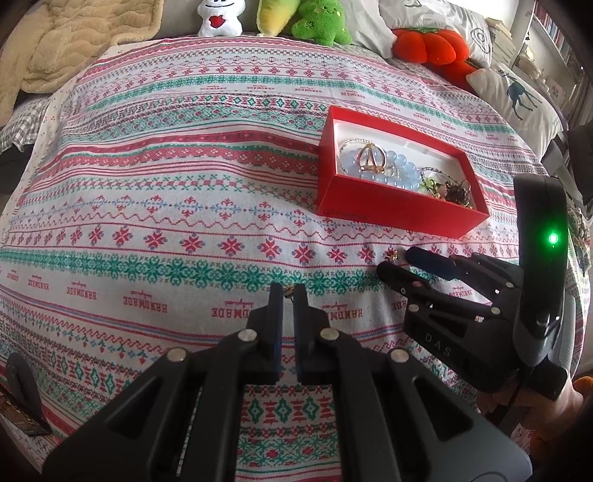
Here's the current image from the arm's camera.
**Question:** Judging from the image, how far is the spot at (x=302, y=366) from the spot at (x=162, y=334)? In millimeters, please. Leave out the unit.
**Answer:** 112

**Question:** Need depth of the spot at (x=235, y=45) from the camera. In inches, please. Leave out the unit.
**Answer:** 11.9

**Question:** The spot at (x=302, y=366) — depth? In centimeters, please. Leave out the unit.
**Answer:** 6.7

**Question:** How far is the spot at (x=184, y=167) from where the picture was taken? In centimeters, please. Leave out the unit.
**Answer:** 18.9

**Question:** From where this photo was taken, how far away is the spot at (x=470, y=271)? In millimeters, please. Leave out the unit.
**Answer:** 140

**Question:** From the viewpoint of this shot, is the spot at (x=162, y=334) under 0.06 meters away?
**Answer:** nope

